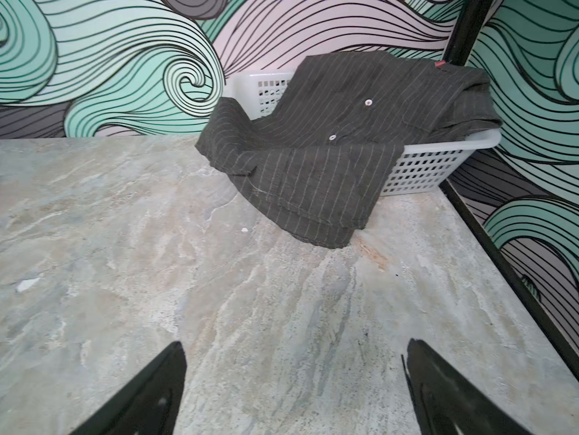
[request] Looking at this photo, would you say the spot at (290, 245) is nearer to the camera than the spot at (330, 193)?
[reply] no
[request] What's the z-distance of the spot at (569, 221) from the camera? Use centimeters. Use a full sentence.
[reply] The range from the camera to the spot at (569, 221) is 28.1 centimeters.
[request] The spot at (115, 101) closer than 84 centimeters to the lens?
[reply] yes
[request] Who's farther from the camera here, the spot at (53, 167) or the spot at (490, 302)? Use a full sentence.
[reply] Of the spot at (53, 167) and the spot at (490, 302), the camera is farther from the spot at (53, 167).
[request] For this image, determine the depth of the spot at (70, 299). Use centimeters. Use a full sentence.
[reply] Judging by eye, the spot at (70, 299) is 27.1 centimeters from the camera.
